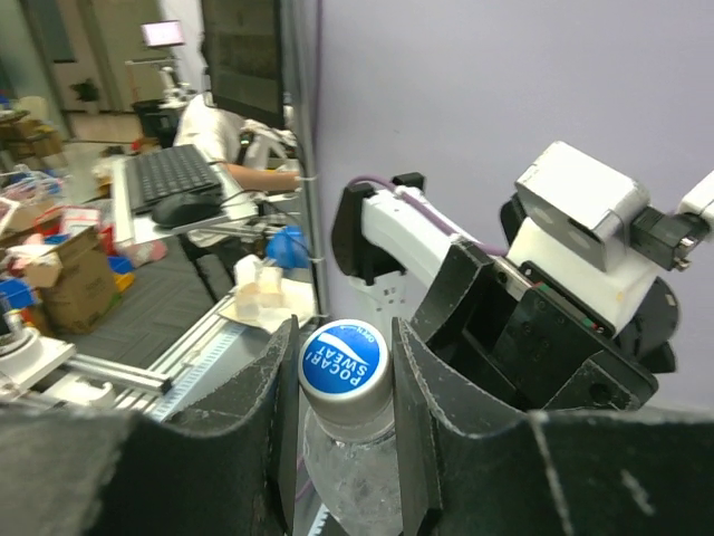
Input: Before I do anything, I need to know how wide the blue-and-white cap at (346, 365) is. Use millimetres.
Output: 19 millimeters
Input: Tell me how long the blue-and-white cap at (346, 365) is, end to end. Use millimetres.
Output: 35 millimeters
